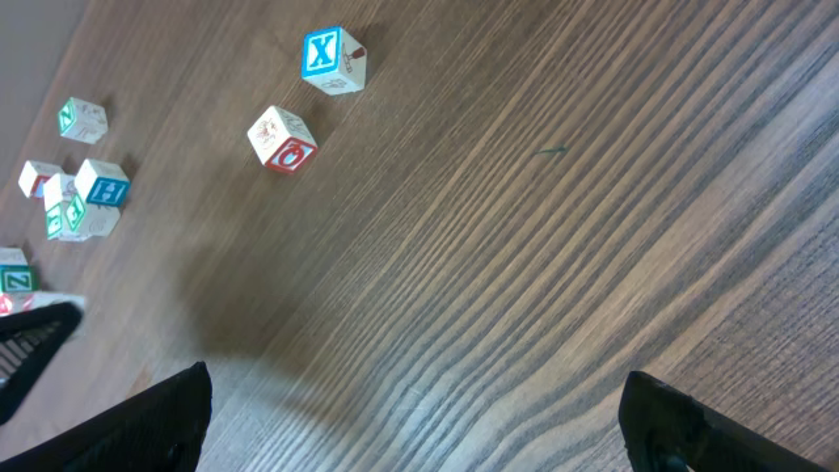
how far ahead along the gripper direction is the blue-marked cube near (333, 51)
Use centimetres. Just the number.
21.3
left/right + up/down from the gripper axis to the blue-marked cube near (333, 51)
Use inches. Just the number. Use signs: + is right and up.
[-2.0, 2.6]
